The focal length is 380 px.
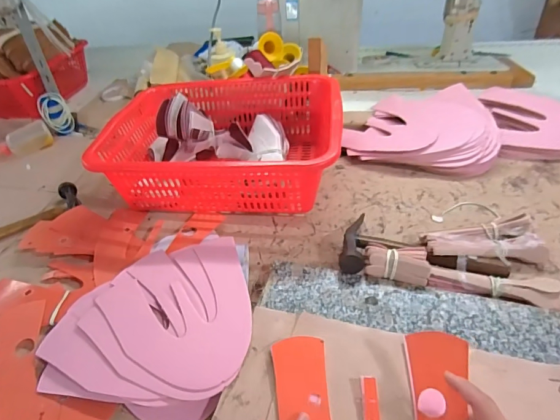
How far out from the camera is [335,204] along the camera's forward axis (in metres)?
0.679

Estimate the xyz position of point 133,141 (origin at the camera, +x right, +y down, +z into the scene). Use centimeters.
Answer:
(-29.2, -13.6, 73.5)

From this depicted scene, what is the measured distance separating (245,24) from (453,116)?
1.823ft

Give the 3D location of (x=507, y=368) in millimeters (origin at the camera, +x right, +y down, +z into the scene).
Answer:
(246, 172, 430)

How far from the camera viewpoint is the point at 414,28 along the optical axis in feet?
6.214

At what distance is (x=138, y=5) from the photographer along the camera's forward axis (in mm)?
2071

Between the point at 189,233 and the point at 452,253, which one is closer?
the point at 452,253

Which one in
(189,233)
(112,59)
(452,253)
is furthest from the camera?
(112,59)

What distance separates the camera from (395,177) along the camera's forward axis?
72.0 cm

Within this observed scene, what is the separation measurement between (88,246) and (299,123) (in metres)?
0.483

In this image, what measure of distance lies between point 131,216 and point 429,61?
835 mm

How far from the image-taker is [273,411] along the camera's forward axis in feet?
1.307

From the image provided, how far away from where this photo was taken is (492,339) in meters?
0.457

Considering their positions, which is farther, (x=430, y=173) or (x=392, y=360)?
(x=430, y=173)

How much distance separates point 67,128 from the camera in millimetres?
906

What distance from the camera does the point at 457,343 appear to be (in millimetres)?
387

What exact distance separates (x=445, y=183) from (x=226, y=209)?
39.2cm

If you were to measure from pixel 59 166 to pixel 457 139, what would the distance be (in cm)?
82.6

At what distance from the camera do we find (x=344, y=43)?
97.1 cm

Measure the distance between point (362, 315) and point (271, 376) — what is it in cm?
13.9

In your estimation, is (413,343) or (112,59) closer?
(413,343)

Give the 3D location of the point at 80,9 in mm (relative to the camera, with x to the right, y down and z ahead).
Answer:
(-1038, -1044, 1903)

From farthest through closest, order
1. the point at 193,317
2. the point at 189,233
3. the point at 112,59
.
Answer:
the point at 112,59 → the point at 189,233 → the point at 193,317
